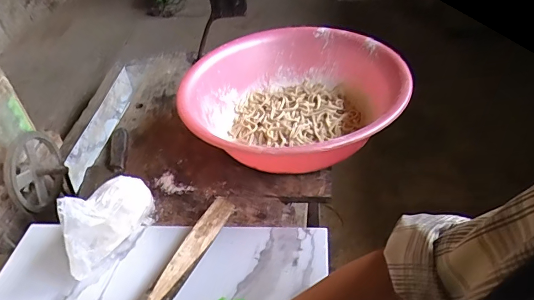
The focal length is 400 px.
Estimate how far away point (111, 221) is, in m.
0.571
